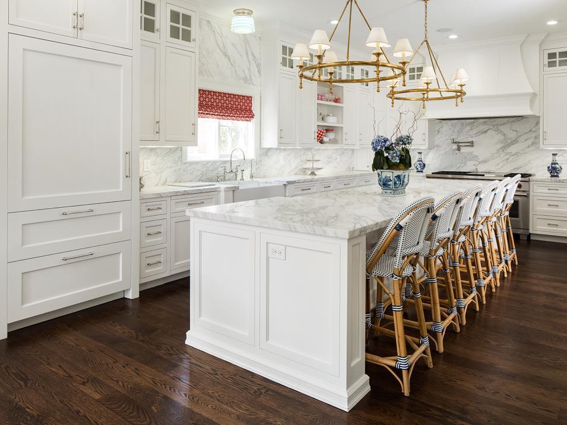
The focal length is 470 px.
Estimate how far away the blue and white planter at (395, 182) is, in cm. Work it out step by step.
Opposite edges: (376, 179), (409, 179)
Real span ≈ 26.2 cm
Apparent span = 409 − 376 = 33 px
Depth = focal length × real span / apparent span = 470 × 26.2 / 33 = 373.2 cm
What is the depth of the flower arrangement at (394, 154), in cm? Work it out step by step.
Opposite edges: (371, 144), (411, 144)
Real span ≈ 32.0 cm
Apparent span = 411 − 371 = 40 px
Depth = focal length × real span / apparent span = 470 × 32.0 / 40 = 376.0 cm
